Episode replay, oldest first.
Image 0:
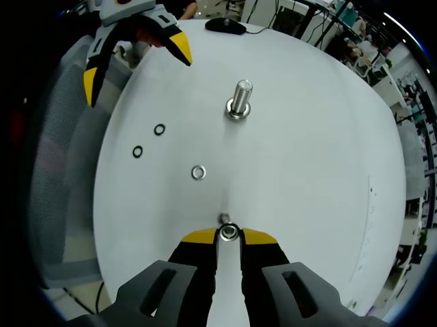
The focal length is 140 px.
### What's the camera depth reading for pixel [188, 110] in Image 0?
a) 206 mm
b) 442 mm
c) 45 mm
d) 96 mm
a) 206 mm

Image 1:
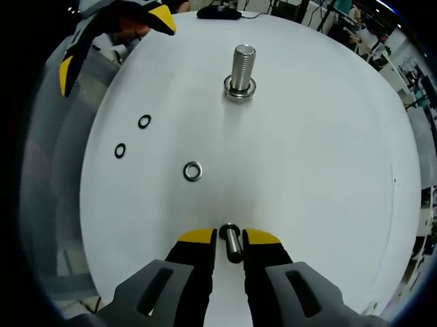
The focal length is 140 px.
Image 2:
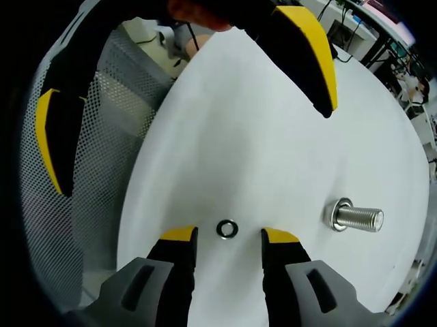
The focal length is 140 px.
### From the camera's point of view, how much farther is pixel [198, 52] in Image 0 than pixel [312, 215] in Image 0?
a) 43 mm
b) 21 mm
a) 43 mm

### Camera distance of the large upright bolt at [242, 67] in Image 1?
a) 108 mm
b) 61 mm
a) 108 mm

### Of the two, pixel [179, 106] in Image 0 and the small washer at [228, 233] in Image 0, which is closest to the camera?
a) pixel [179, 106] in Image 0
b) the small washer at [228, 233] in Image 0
b) the small washer at [228, 233] in Image 0

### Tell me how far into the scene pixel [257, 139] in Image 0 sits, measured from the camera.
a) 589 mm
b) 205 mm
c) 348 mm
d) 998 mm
b) 205 mm

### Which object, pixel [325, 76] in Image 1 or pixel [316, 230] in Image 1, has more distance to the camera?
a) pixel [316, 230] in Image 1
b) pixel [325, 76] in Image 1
b) pixel [325, 76] in Image 1

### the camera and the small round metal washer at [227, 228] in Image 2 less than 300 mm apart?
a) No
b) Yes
b) Yes

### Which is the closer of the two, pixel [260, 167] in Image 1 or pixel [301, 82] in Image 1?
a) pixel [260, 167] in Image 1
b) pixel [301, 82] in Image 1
a) pixel [260, 167] in Image 1

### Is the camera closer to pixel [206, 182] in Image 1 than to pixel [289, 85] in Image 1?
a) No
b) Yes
b) Yes

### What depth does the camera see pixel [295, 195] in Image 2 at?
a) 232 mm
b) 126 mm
b) 126 mm

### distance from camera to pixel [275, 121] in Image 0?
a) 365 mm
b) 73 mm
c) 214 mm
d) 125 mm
c) 214 mm

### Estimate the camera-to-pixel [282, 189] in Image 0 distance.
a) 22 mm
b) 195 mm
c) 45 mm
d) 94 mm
b) 195 mm

